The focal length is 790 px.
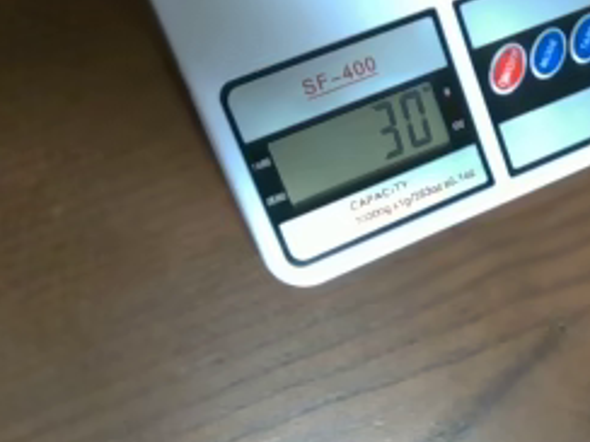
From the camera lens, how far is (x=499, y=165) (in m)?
0.236

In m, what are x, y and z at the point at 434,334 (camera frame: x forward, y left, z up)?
(0.249, -0.045, -0.037)

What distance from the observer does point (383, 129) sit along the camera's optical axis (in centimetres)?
23.0

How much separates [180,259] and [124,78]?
55mm

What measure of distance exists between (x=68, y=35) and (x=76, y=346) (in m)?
0.089

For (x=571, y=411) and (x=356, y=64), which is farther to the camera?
(x=571, y=411)

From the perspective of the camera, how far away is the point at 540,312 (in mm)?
253

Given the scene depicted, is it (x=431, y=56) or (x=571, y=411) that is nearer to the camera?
(x=431, y=56)

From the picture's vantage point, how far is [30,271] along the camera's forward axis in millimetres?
237

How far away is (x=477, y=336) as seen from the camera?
0.821ft

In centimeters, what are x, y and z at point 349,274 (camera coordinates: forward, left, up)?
(24.6, -1.8, -1.7)

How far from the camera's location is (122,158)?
0.240 metres

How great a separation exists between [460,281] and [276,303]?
0.059 m

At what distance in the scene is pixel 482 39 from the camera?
233 millimetres

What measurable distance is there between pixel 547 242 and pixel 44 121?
0.520 ft

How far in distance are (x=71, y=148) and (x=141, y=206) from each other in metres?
0.025

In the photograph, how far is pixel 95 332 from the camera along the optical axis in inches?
9.36

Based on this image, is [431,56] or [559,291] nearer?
[431,56]

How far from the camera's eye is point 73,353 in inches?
9.32

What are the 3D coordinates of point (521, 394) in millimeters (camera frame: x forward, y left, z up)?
(251, -75, -58)

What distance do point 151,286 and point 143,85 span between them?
59 mm
